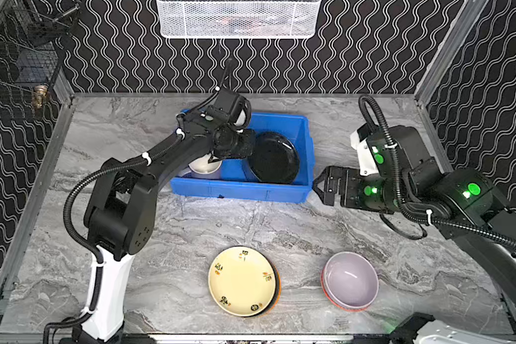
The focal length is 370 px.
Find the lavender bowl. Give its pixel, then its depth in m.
(350, 280), 0.831 m
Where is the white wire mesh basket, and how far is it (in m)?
(283, 11), 0.963 m
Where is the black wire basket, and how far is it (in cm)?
(12, 72), 95.2 cm
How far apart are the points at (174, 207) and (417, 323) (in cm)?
58.9
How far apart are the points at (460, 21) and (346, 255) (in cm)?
72.1
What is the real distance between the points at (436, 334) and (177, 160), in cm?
52.1
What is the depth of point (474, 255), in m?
0.452
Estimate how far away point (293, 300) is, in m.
0.831
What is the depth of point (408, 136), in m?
0.499
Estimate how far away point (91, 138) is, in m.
1.128
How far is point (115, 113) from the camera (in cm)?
118.1
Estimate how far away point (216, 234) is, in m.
0.928
